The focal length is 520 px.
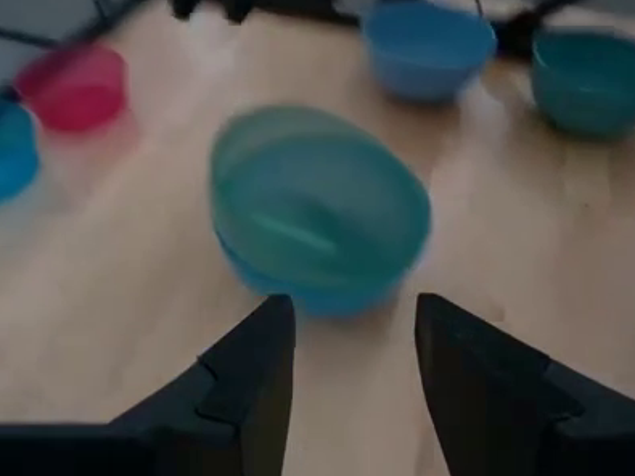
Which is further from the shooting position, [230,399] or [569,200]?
[569,200]

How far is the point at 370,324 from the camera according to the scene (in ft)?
1.369

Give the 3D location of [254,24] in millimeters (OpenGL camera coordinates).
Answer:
(-89, 303, -733)

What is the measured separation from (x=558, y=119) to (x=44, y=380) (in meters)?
0.553

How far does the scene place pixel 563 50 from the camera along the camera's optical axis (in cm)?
60.5

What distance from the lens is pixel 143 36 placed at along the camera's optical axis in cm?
70.3

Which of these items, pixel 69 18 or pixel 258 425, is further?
pixel 69 18

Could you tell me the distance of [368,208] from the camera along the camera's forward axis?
417 mm

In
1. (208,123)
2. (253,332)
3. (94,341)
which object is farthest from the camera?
(208,123)

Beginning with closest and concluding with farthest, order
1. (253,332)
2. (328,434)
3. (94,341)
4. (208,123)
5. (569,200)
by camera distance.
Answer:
(253,332)
(328,434)
(94,341)
(569,200)
(208,123)

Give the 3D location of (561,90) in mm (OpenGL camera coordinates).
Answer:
(253, 153, -539)

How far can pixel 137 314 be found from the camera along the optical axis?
0.416 metres

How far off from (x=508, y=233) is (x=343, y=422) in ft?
0.788

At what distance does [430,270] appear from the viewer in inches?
17.86

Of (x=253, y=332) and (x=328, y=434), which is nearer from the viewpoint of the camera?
(x=253, y=332)

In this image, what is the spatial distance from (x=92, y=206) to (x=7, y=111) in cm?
14.3

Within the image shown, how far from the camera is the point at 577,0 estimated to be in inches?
24.92

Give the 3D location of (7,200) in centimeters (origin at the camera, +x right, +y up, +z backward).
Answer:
(-29.9, 3.6, -49.3)

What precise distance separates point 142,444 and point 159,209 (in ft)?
1.574

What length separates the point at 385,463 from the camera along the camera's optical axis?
13.64 inches

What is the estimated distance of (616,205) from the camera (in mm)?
515

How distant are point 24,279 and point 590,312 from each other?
473 mm

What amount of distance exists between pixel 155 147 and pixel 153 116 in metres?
0.057
